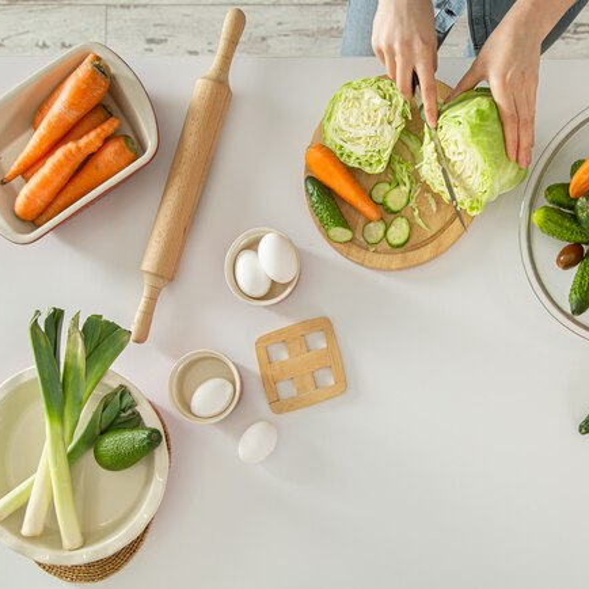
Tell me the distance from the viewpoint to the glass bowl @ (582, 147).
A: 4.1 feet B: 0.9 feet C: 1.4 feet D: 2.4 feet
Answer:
A
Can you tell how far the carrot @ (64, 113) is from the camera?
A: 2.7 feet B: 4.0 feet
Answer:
B
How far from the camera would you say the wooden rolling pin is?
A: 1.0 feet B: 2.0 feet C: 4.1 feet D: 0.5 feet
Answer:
C
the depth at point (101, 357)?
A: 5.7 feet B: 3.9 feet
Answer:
B
